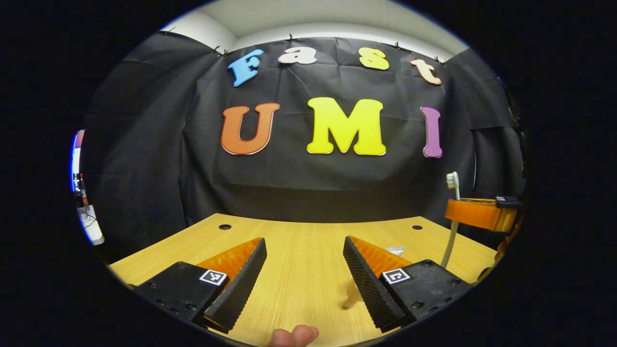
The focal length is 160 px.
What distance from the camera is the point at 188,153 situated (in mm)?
610

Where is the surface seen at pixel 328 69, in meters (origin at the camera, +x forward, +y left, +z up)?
(0.610, -0.104, 0.628)

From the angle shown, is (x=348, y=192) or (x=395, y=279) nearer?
(x=395, y=279)

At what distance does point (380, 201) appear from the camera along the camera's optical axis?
25.94 inches

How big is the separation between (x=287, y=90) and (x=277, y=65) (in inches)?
8.83

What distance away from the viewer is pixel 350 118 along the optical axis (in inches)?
24.71

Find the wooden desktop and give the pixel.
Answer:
(299,279)

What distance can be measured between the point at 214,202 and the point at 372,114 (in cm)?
90.6

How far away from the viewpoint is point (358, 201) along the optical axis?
2.167 feet

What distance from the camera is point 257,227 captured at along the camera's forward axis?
0.578 m

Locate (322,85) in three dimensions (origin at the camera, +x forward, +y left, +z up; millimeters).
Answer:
(615, -69, 498)

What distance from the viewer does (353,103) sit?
0.625 m

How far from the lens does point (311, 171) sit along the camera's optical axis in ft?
2.140

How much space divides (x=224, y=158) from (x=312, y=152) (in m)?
0.401

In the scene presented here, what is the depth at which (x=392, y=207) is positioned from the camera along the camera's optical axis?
0.663 m

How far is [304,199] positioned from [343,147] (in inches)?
12.13

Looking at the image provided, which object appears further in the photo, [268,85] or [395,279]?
[268,85]

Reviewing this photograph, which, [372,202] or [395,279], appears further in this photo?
[372,202]
